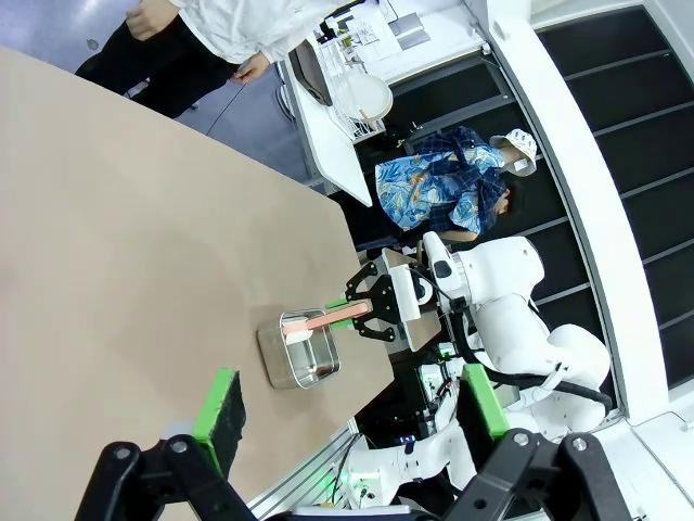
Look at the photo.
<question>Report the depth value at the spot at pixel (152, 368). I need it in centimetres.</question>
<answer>about 40.2 centimetres</answer>
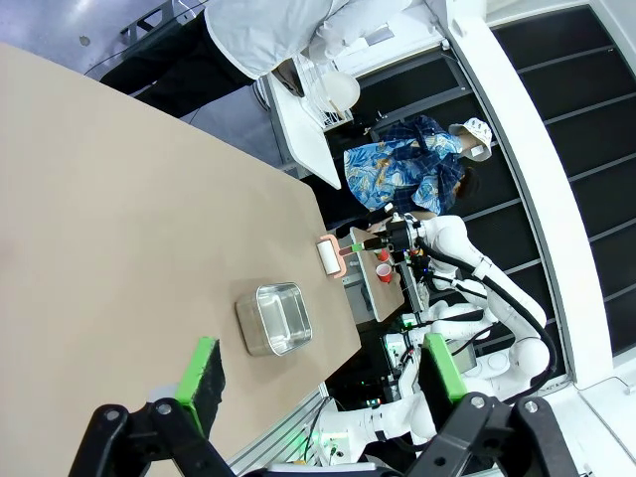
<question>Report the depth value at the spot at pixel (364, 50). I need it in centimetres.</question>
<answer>about 437.2 centimetres</answer>
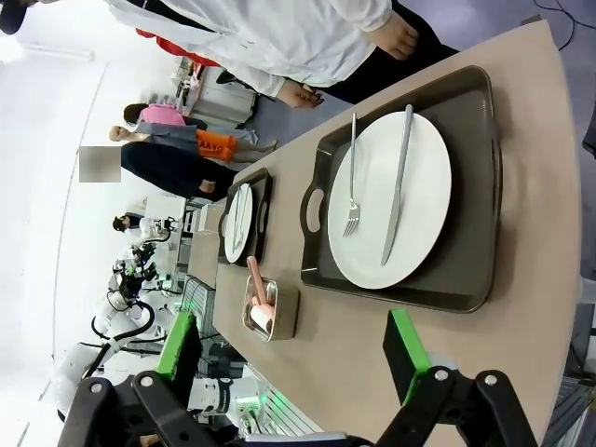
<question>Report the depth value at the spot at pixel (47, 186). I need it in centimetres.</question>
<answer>about 366.3 centimetres</answer>
